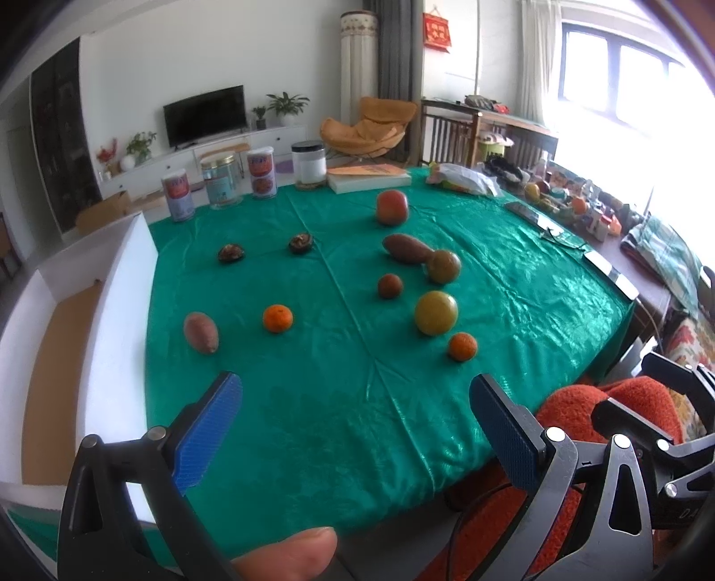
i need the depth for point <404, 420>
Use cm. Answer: approximately 23.4 cm
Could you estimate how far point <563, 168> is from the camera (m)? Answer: approximately 1.104 m
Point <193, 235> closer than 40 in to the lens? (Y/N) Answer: Y
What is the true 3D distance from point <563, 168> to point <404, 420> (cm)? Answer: approximately 166.0 cm
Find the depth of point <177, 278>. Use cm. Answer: approximately 39.0 cm
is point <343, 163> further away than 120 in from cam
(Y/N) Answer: N
